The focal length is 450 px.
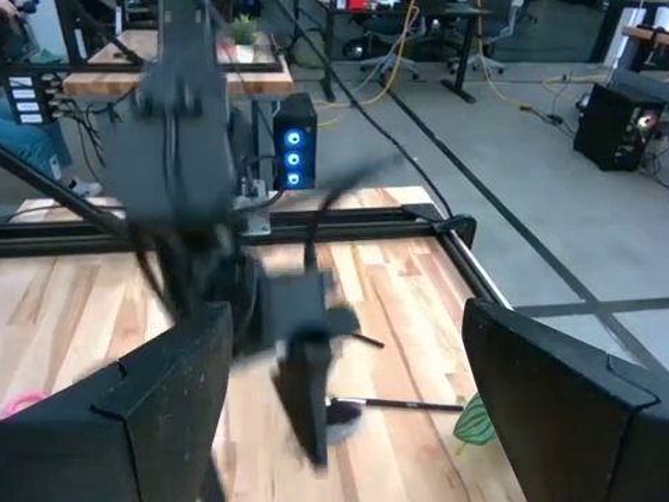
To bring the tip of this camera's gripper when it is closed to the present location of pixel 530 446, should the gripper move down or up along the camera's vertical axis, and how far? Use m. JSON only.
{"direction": "down", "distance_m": 0.021}

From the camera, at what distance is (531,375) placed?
0.288ft

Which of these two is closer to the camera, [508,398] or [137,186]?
[508,398]

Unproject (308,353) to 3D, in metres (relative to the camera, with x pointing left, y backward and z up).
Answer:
(0.017, -0.302, -0.068)

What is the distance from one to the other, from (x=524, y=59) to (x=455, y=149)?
2802 millimetres

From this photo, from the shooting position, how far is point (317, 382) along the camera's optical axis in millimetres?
301

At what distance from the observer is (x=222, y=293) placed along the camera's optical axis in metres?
0.27

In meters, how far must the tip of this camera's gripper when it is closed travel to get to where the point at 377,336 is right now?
0.48

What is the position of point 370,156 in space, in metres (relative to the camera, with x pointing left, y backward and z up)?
(-0.245, -3.197, 0.659)

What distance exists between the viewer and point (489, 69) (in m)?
5.24

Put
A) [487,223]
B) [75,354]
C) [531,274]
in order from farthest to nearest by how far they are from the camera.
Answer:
[487,223]
[531,274]
[75,354]

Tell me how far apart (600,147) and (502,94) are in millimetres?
1729

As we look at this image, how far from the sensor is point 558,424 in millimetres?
81

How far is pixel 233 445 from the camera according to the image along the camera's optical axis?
44.1 centimetres

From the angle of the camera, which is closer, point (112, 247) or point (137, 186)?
point (137, 186)

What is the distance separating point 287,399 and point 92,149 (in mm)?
1817

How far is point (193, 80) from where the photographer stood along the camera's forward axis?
320 millimetres

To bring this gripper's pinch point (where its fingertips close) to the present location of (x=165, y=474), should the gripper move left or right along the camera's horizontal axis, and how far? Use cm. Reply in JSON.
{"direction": "left", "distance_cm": 3.3}

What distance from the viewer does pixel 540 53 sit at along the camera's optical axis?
5375 mm

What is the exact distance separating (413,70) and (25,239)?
4.93 m

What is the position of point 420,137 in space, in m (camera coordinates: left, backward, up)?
(-0.674, -3.623, 0.900)

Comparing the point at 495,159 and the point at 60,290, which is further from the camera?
the point at 495,159

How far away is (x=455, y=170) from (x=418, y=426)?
284.2cm

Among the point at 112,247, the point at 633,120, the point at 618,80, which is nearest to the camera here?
the point at 112,247

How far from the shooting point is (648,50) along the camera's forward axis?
3238 millimetres

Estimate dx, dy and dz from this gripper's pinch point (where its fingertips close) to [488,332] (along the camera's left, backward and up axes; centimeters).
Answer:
(-3.0, 0.3, -0.1)

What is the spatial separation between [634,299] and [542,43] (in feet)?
14.10
